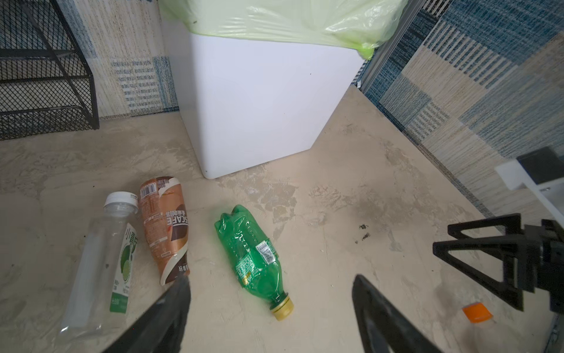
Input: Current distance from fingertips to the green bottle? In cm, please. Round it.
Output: 20
